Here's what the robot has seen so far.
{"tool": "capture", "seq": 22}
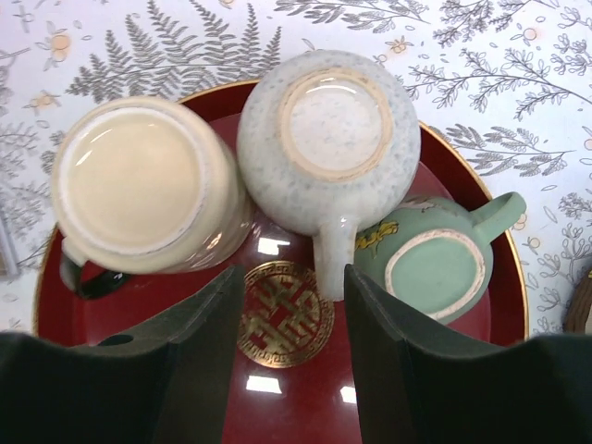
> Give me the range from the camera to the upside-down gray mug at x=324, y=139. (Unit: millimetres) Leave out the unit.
160
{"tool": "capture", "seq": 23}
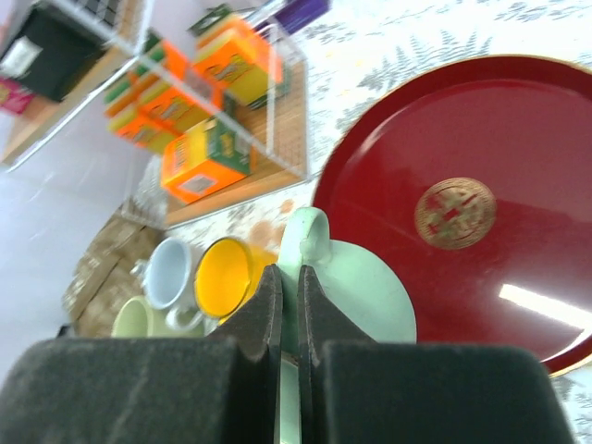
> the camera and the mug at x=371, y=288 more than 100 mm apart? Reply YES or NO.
YES
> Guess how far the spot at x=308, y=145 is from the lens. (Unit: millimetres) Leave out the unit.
475
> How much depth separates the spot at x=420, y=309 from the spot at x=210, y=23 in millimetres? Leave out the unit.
120
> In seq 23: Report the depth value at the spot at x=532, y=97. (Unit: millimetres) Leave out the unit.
328
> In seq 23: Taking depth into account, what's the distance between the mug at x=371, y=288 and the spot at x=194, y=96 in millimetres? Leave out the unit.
256
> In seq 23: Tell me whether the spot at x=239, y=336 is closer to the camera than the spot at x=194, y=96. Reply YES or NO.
YES
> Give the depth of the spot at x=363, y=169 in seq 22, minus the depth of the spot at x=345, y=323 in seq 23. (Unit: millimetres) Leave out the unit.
77
